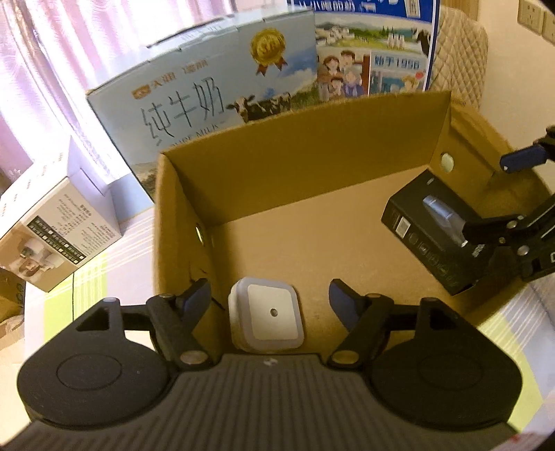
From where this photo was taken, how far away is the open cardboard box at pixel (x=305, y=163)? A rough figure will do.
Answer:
about 0.27 metres
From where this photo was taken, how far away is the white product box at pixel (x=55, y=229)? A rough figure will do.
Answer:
about 0.24 metres
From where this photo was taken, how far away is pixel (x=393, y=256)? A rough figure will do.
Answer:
about 0.26 metres
